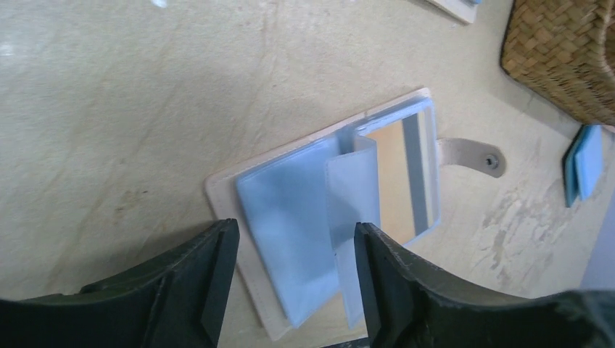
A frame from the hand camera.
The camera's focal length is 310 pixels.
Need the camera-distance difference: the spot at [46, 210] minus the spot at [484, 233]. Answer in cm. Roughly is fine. Depth difference is -20 centimetres.
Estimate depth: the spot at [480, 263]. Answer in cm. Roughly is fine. I'd estimate 33 centimetres.
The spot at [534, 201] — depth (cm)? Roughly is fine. The camera is 37 centimetres from the spot at [534, 201].
